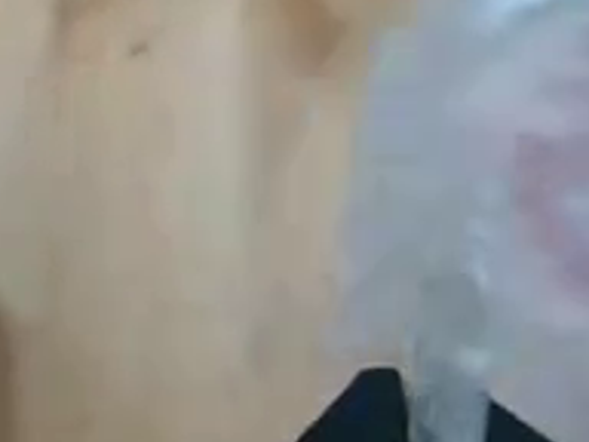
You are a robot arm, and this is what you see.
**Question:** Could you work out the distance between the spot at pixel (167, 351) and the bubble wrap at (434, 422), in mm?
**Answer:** 275 millimetres.

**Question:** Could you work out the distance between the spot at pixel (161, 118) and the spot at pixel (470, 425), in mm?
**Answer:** 342 millimetres.

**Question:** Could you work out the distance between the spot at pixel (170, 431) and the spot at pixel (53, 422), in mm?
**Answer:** 47 millimetres.

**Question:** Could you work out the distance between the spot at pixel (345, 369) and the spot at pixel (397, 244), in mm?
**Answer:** 49 millimetres.

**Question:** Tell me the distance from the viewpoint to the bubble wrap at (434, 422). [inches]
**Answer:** 3.6 inches.

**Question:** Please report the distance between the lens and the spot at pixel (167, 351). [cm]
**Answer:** 35.9 centimetres.

